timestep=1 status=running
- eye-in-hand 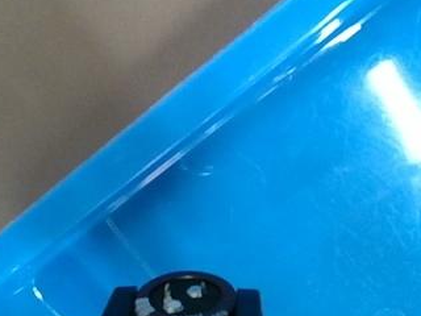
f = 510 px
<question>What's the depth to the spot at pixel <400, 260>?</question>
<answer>It's roughly 20.6 cm from the lens.</answer>
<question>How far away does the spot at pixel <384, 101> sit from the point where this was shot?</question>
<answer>The depth is 18.3 cm.</answer>
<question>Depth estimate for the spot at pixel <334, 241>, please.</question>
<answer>20.3 cm.</answer>
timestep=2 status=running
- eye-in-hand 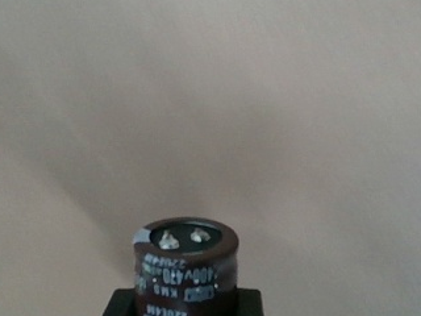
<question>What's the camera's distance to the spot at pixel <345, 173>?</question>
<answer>18.6 cm from the camera.</answer>
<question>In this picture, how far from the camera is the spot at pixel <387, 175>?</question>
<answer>Around 18.3 cm.</answer>
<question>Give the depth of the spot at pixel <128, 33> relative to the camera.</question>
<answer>That's 18.6 cm.</answer>
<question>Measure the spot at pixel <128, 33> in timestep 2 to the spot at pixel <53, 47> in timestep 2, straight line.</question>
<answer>I get 3.0 cm.</answer>
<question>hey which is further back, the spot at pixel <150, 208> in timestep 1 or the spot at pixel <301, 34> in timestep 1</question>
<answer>It's the spot at pixel <150, 208> in timestep 1.</answer>
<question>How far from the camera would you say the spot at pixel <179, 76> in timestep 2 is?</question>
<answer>18.7 cm, roughly.</answer>
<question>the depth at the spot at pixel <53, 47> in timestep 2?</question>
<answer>Its depth is about 19.2 cm.</answer>
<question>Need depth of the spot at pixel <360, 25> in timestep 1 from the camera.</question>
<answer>Approximately 17.5 cm.</answer>
